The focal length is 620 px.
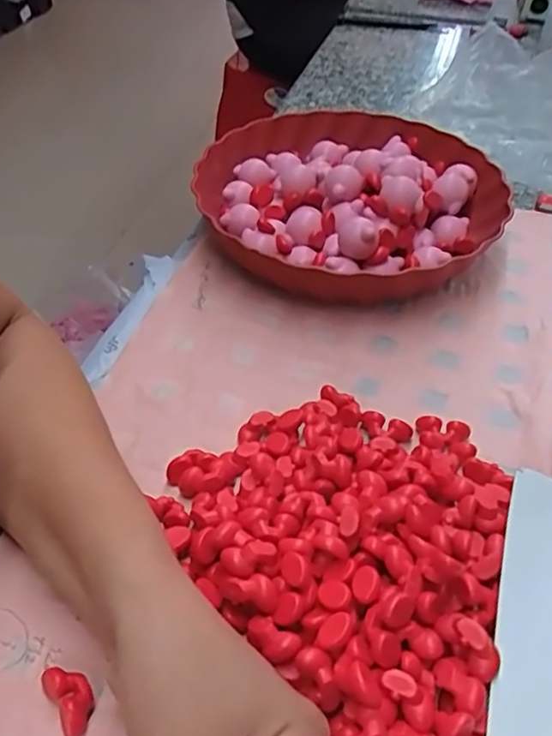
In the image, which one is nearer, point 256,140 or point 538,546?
point 538,546

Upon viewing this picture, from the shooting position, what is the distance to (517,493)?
0.324 meters

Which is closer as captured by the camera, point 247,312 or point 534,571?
point 534,571

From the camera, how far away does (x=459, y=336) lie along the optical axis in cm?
44.6

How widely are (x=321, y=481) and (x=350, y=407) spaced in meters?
0.062

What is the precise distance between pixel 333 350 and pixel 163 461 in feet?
0.476

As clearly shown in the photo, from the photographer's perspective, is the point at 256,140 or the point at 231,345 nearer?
the point at 231,345

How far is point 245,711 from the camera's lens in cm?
21.1

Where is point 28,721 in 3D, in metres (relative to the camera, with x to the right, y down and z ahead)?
(-0.107, 0.153, 0.264)

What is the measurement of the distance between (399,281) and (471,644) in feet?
0.793

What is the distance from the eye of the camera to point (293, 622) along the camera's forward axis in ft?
0.920

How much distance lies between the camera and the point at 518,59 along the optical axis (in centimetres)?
65.3

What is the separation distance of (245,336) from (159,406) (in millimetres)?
86

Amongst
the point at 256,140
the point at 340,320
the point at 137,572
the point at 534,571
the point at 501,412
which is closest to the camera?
the point at 137,572

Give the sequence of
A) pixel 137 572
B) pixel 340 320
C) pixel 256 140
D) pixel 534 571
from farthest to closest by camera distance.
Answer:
1. pixel 256 140
2. pixel 340 320
3. pixel 534 571
4. pixel 137 572

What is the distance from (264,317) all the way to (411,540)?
0.701 ft

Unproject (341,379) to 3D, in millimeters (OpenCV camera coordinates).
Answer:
(44, 8, 419)

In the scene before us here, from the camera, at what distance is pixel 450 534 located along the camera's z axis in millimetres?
312

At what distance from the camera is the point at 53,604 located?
0.300 metres

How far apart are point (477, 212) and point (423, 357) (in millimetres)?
172

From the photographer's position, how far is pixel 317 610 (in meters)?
0.284

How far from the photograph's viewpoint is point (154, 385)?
40.3 centimetres

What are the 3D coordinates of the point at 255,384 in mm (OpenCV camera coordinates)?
(-14, 11, 411)
